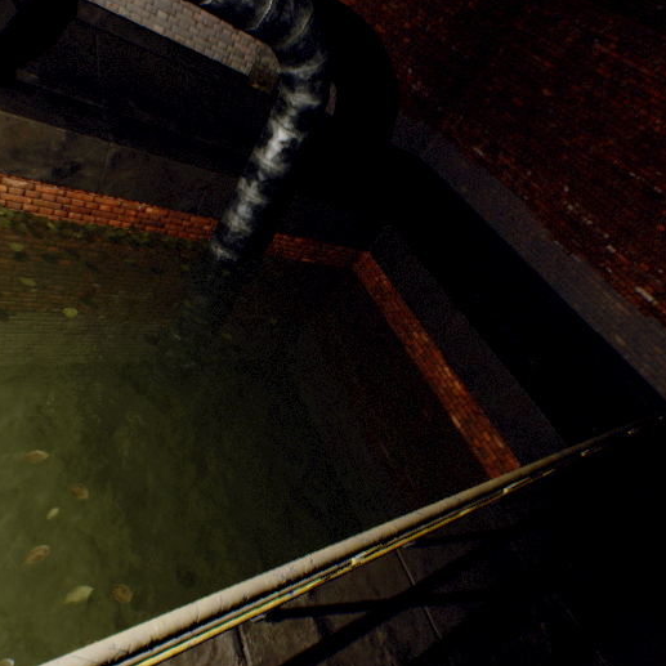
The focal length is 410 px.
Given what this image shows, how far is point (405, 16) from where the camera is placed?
23.2ft

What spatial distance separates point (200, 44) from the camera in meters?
5.96

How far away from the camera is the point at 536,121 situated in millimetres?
8036

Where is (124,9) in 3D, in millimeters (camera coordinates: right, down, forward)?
(-2852, -4414, 5228)

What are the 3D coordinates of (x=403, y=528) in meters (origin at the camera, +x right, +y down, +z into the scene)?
(0.23, 0.64, 1.42)

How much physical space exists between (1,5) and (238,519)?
27.1ft

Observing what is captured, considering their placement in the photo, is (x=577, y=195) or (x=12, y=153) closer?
(x=12, y=153)

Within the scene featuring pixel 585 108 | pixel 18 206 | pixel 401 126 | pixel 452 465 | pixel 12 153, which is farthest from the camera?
pixel 401 126

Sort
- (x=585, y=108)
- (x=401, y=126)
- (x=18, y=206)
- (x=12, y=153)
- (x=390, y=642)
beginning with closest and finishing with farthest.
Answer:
(x=390, y=642), (x=12, y=153), (x=18, y=206), (x=585, y=108), (x=401, y=126)

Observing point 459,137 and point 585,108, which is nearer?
point 585,108

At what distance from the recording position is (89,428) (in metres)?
6.96

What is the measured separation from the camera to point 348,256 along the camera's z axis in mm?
8033

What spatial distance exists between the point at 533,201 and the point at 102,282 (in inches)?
307

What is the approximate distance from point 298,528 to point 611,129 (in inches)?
354

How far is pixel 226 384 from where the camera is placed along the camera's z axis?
896cm

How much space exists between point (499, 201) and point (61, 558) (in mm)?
9807

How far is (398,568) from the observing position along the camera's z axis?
290 cm

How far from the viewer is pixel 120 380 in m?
7.52

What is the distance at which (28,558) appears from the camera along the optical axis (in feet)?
8.97

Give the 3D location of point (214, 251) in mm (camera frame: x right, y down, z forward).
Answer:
(-1791, -1221, 6024)

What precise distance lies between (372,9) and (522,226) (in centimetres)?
473

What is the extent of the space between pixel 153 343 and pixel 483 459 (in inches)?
233

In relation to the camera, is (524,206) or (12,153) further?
(524,206)
